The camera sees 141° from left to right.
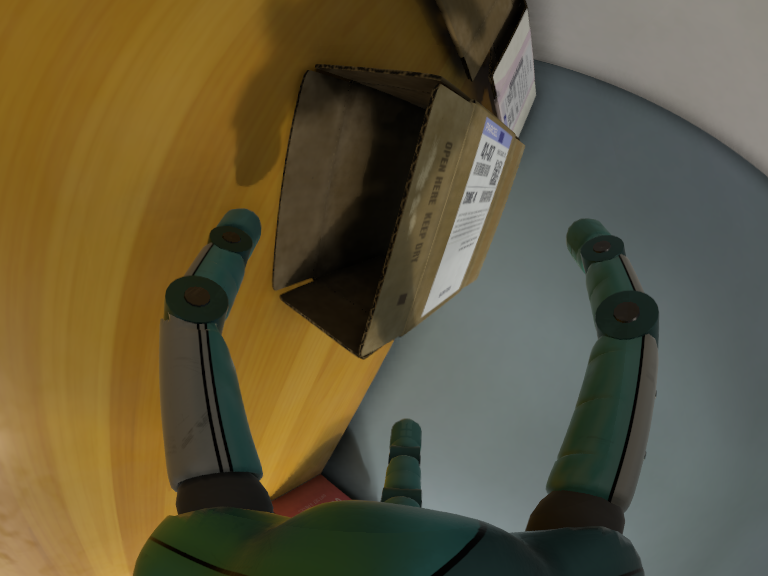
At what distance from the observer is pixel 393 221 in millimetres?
276

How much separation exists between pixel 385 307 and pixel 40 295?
0.163 meters

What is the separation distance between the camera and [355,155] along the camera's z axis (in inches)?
7.63

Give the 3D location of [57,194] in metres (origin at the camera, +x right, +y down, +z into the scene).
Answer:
(-0.121, -0.035, 0.065)

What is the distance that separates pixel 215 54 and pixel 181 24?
2.2 cm

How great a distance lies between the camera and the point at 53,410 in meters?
0.083

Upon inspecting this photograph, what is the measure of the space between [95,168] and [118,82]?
34mm

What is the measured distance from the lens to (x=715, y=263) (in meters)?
0.256

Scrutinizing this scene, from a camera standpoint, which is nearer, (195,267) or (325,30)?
(195,267)

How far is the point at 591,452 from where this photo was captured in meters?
0.043

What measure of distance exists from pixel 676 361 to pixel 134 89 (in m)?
0.553

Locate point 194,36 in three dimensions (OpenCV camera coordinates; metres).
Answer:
(-0.076, -0.101, 0.079)

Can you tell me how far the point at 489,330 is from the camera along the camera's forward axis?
1.307 ft

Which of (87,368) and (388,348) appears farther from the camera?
(388,348)

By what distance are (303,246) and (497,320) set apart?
293 mm

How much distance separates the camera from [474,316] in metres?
0.409

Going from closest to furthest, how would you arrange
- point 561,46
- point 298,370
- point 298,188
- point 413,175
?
1. point 413,175
2. point 298,188
3. point 298,370
4. point 561,46

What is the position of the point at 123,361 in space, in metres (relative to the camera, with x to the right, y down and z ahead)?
(-0.134, 0.038, 0.118)

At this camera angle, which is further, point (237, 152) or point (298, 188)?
point (298, 188)

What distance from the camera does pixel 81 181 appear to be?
7.2 cm

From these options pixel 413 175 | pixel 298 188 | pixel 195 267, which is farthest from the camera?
pixel 298 188

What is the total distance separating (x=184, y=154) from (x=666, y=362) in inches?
20.38

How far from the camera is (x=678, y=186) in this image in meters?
0.287
